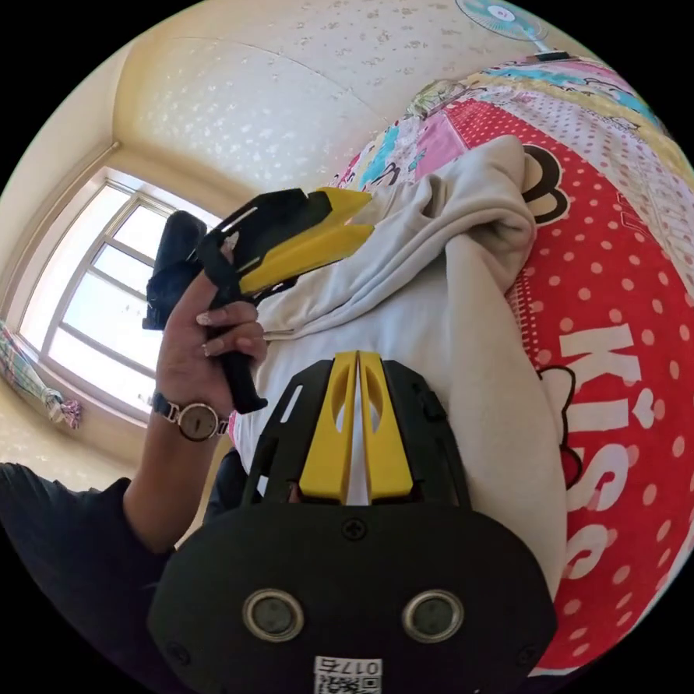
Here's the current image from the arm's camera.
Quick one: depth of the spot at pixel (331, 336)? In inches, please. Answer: about 10 in
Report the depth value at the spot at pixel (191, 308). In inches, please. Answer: about 5 in
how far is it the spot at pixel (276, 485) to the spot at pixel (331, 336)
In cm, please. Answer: about 21 cm
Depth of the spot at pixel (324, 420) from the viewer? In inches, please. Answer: about 3 in
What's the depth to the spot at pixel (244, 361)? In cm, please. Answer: about 17 cm
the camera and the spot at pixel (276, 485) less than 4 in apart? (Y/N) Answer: Y
